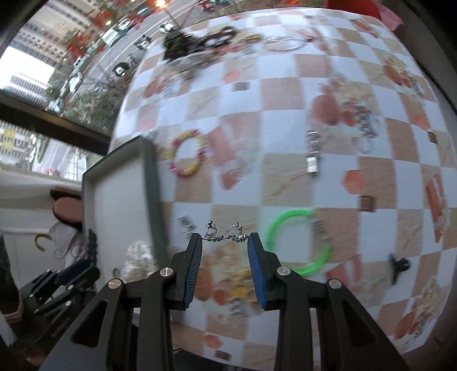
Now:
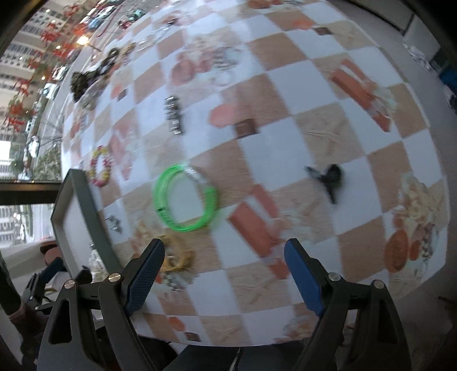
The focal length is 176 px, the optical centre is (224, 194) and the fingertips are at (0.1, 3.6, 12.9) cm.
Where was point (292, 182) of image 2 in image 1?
[377, 261]
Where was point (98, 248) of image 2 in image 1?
[155, 247]
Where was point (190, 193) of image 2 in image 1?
[301, 239]
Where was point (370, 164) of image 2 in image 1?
[419, 262]
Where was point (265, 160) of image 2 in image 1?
[370, 237]
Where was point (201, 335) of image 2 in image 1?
[234, 356]
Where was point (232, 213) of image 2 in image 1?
[330, 269]
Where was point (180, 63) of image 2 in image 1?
[324, 97]
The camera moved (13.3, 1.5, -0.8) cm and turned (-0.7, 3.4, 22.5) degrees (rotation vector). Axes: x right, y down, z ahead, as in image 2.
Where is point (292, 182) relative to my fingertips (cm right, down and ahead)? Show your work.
Match in image 1: (377, 261)
Lens distortion: too large to triangulate
Depth ≈ 16.6 cm
Right of the camera ≈ 6.8 cm
Down from the camera ≈ -1.2 cm
From the fingertips = (right, down, depth) − fingertips = (6.8, -1.2, 16.6) − (0.1, 3.6, 12.9) = (6.7, -4.8, 3.7) cm
Between the fingers? no
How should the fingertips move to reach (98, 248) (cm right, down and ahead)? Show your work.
Match in image 1: (155, 247)
Lens distortion: too large to triangulate
Depth ≈ 22.5 cm
Right of the camera ≈ -20.6 cm
Down from the camera ≈ 8.9 cm
From the fingertips = (right, down, depth) − fingertips = (-20.6, 8.9, 22.5) − (0.1, 3.6, 12.9) = (-20.7, 5.3, 9.6) cm
Between the fingers? no
